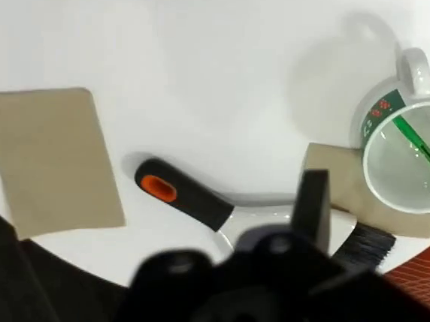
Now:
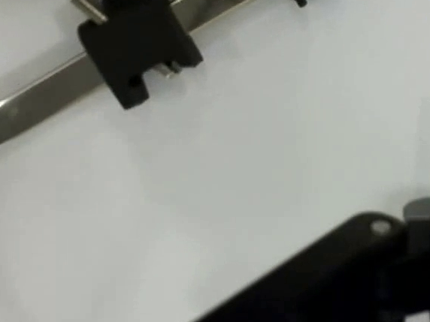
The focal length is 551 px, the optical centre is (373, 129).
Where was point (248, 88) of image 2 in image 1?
out of view
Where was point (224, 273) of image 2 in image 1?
[247, 53]
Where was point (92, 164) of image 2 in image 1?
out of view
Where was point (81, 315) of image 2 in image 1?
[163, 70]
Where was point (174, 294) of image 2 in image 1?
[217, 63]
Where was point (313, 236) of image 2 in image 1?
[300, 36]
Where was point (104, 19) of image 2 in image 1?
out of view
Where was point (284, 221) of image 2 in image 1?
[284, 25]
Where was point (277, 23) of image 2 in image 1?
out of view
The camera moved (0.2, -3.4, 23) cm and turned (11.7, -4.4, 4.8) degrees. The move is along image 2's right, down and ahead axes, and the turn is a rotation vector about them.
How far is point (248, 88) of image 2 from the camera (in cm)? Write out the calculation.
In image 1: out of view, so can't triangulate
Estimated depth ≈ 27.5 cm
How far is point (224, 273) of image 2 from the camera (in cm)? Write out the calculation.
In image 1: (247, 53)
Lens distortion: small
Without the rotation = (247, 53) rotated by (-11.7, 4.4, -4.8) degrees = (290, 175)
Shift in y = 175 − 273 = -98 px
Pixels from centre = 175 − 129 = 46 px
Depth = (focal length × move down − pixels from centre × move ahead) ÷ shift = (551 × (-3.4) − 46 × 23) ÷ (-98) = (-1873.4 − 1058) ÷ (-98) = -2931.4 ÷ (-98) = 29.9 cm
